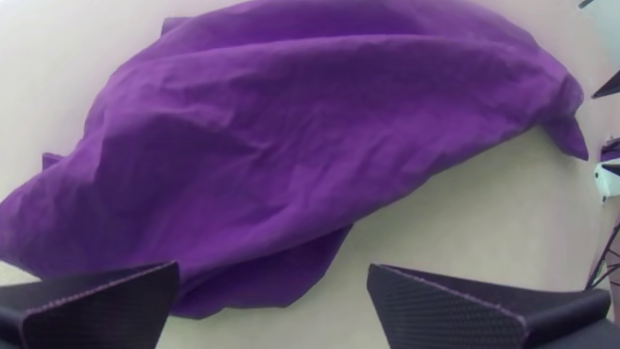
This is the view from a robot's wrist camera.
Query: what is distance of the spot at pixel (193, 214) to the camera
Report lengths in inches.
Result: 7.3
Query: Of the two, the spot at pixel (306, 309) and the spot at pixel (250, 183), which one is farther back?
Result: spot at pixel (306, 309)
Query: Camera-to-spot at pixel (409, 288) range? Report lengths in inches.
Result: 3.3
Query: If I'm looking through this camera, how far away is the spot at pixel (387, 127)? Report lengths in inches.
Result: 8.4
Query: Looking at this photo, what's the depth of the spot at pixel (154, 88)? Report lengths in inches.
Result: 7.0
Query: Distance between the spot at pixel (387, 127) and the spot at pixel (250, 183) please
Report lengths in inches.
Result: 3.8
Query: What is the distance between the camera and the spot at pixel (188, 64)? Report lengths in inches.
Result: 7.3
